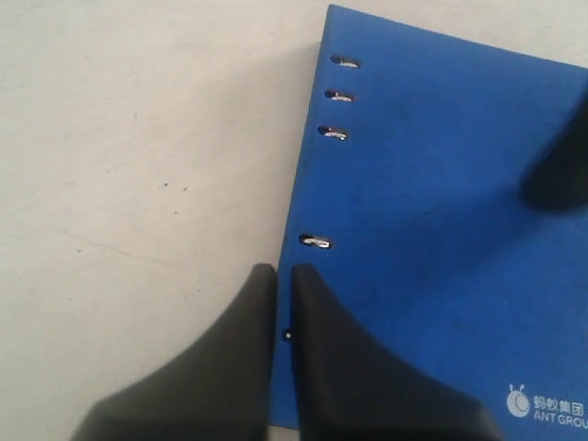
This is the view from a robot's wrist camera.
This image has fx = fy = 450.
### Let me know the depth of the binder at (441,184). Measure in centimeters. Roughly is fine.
18 cm.

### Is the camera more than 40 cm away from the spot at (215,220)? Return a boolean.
False

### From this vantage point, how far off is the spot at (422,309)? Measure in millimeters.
158 mm.

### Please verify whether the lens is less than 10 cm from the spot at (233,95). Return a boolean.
False

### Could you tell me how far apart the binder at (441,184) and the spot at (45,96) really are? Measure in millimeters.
195 mm.

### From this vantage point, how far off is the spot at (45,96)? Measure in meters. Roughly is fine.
0.23 m.

